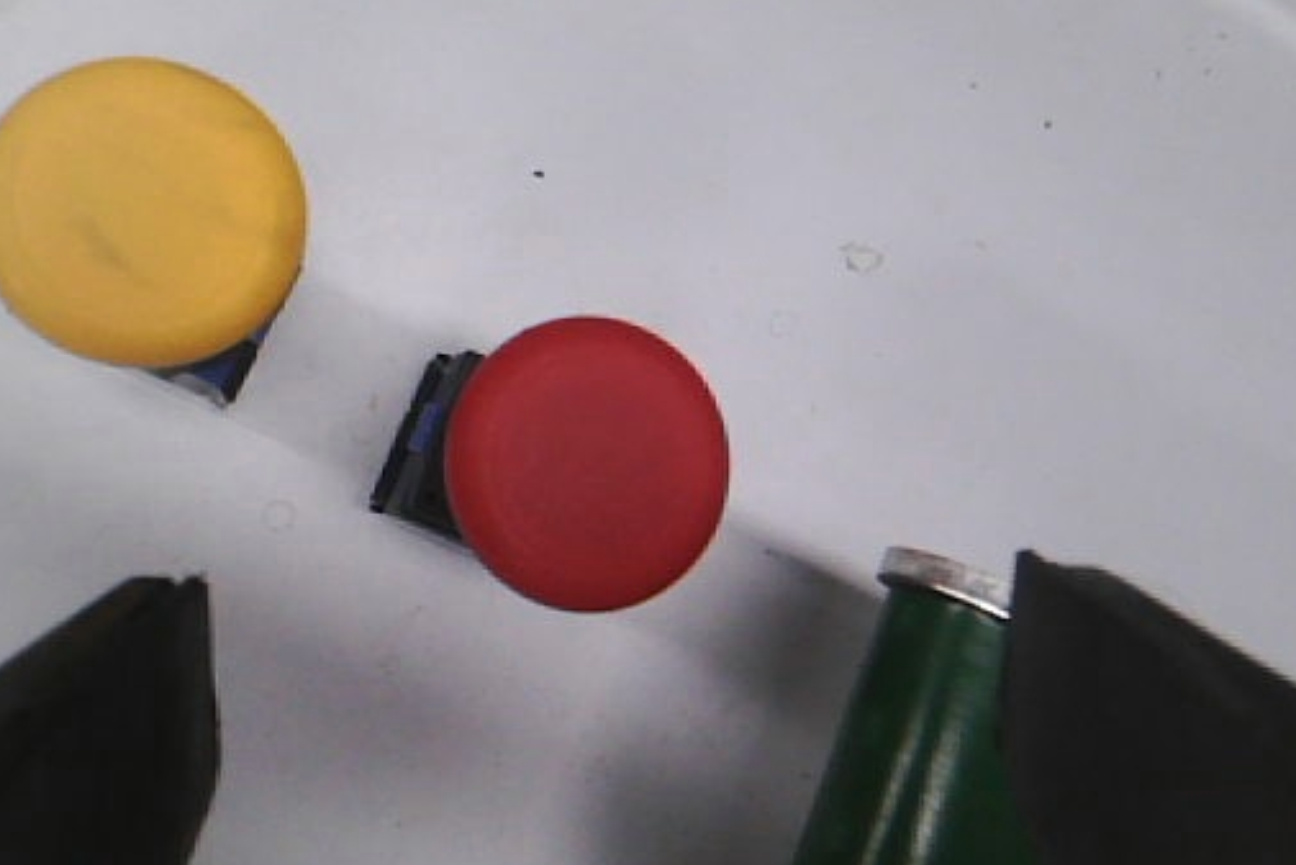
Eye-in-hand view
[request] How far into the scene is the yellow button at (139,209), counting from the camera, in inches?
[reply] 6.1 inches.
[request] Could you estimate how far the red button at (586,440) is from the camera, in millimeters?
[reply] 164 millimeters.
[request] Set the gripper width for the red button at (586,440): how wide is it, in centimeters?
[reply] 3.7 centimeters.
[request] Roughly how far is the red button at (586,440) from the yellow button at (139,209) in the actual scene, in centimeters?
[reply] 6.2 centimeters.
